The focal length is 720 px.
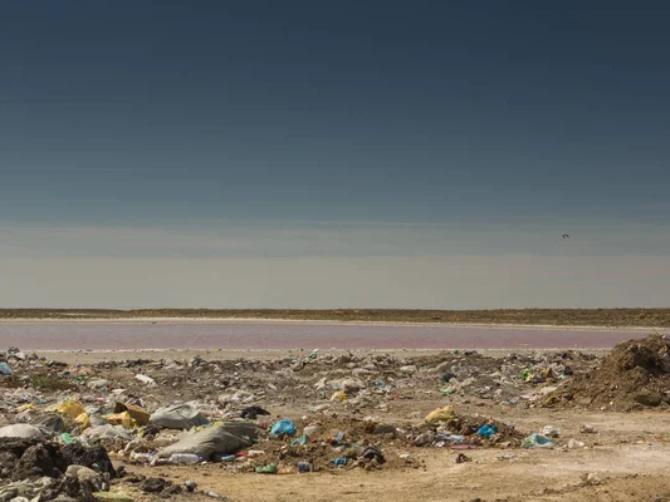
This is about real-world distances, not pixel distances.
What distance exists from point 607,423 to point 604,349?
1489 centimetres

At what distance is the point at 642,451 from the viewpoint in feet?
31.9

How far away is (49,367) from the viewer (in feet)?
61.3

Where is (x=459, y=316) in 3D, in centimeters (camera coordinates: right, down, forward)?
(945, 502, 5485)

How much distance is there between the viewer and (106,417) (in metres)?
11.2

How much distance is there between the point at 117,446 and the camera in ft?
31.7

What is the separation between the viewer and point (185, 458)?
9.05 m

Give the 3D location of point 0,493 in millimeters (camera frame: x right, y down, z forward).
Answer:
(-2781, 2024, 5943)

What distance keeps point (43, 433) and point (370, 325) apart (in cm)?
3475

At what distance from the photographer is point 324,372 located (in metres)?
18.3

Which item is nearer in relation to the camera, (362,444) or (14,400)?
(362,444)

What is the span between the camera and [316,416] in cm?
1168

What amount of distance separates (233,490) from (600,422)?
6.99 meters

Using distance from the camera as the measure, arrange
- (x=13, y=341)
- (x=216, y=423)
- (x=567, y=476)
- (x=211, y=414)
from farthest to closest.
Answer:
(x=13, y=341) > (x=211, y=414) > (x=216, y=423) > (x=567, y=476)

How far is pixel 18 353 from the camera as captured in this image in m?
20.4

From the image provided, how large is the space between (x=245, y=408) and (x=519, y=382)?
7.20m

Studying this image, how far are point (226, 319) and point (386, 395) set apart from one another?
37.4 metres

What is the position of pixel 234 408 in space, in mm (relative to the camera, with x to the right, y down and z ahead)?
(-1854, 2910, 13244)

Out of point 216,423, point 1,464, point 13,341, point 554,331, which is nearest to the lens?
point 1,464

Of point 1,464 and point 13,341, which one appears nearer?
point 1,464

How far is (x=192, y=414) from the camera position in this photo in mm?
11129

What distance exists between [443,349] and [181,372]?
36.3ft

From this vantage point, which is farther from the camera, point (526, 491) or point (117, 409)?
point (117, 409)
